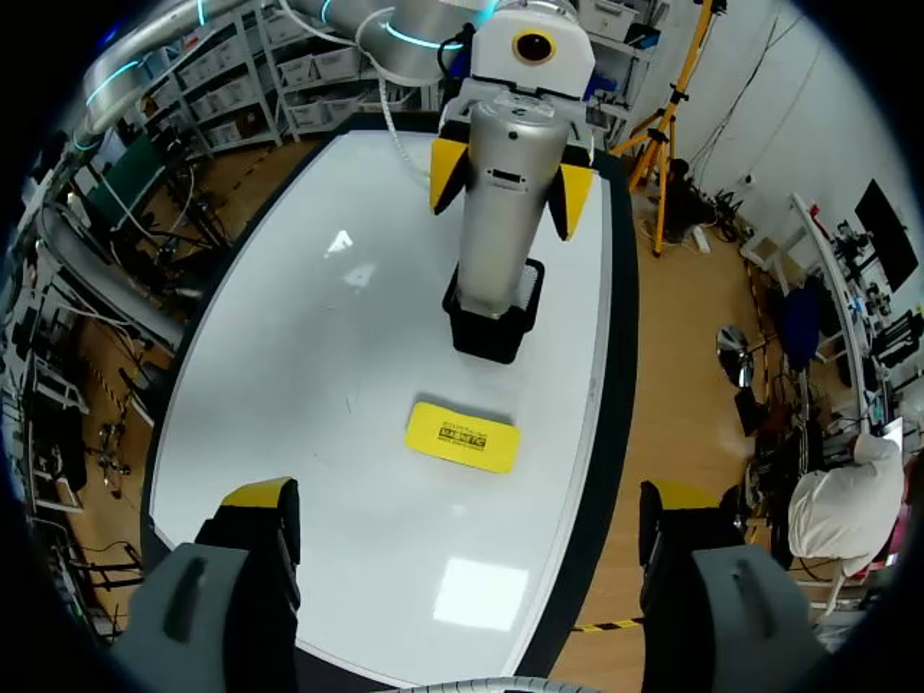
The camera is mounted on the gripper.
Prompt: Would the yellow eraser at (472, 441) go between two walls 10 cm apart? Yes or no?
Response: yes

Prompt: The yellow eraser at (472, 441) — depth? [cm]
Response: 28.5 cm

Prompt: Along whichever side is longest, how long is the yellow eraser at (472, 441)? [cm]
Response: 10.8 cm

